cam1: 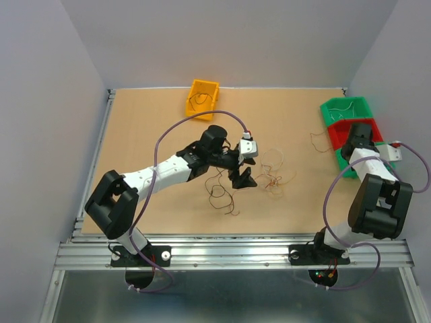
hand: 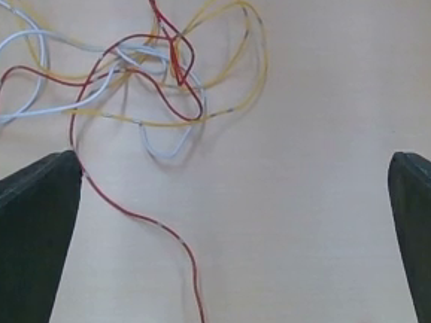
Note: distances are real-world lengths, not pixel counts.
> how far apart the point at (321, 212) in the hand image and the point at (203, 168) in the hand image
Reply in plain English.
As the crow flies, the point at (321, 212) in the hand image to the point at (203, 168) in the hand image is 66 millimeters.
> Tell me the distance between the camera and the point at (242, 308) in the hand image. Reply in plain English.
Looking through the camera, the point at (242, 308) in the hand image is about 296 millimeters away.
